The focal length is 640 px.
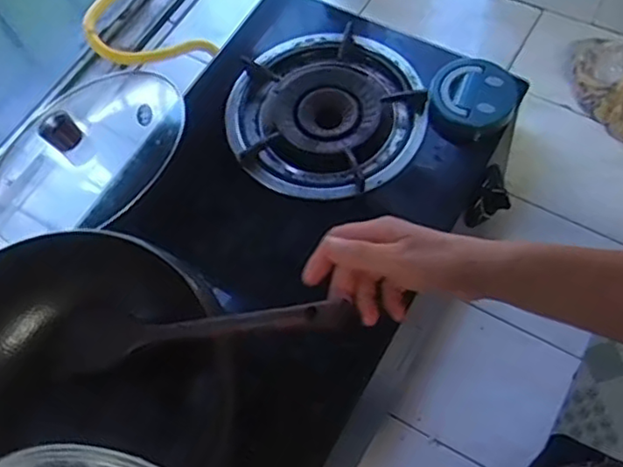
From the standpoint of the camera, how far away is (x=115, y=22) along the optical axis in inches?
35.11

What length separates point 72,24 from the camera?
2.940 ft

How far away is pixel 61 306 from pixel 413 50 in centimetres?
47.6

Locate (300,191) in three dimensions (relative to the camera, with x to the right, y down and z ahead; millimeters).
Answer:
(-11, -44, 689)

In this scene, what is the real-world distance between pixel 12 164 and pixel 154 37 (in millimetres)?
253

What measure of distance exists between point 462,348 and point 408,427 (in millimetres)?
99

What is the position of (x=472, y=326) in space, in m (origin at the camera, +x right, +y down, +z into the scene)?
(0.170, 0.098, 0.667)

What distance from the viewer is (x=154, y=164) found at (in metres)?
0.703

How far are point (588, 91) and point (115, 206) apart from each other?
569 mm

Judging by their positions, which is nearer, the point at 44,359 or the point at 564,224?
the point at 44,359

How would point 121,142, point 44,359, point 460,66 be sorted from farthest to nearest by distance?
point 121,142 > point 460,66 > point 44,359

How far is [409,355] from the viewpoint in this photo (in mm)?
671

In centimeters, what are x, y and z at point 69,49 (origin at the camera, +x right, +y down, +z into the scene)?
(-32.8, -25.0, 89.8)

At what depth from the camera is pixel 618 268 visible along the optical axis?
41.7 cm

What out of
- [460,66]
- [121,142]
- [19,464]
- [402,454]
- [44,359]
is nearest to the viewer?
[19,464]

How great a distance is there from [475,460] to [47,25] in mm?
752

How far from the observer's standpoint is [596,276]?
416 mm

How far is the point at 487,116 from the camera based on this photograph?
69.1cm

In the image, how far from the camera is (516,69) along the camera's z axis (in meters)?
0.810

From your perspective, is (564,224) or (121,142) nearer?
(564,224)

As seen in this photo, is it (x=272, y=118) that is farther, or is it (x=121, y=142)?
(x=121, y=142)

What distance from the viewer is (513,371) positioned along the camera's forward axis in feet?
2.151

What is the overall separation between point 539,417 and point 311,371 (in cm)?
24.6
